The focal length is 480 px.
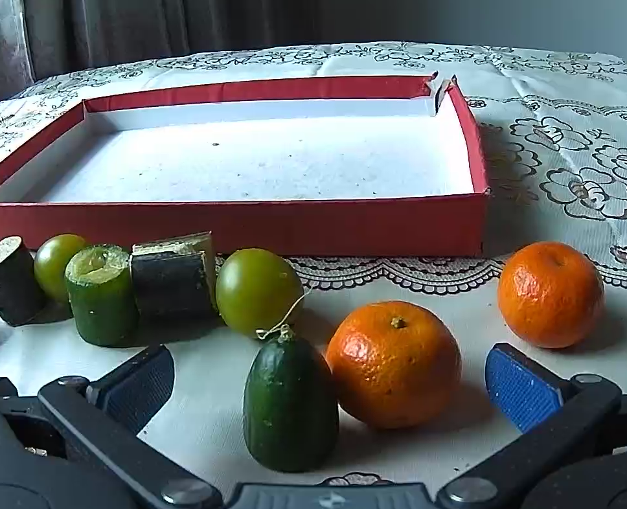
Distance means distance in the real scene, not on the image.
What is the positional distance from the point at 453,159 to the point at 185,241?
186mm

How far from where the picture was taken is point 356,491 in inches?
2.32

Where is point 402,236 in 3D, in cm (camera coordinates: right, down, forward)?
(4.1, -0.8, 22.1)

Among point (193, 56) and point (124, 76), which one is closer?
point (124, 76)

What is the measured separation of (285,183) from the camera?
0.981 ft

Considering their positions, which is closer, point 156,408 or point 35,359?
point 156,408

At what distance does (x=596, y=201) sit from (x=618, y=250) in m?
0.052

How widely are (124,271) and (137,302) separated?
1.4 cm

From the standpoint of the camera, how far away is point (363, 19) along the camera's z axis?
1.196m

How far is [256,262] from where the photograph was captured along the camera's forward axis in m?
0.188

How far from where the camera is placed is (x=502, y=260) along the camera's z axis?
22.4 cm

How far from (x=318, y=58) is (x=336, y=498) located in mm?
571

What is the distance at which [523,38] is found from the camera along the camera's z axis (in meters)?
1.006

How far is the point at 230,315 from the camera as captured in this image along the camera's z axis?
0.186 meters

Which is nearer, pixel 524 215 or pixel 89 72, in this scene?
pixel 524 215

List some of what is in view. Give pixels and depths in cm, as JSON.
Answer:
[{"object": "box", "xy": [232, 226], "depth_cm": 22.4}, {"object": "tomatoes", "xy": [259, 291], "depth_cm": 18.3}]

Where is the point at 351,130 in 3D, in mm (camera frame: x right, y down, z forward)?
(28, -93, 357)

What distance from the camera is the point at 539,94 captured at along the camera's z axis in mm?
425
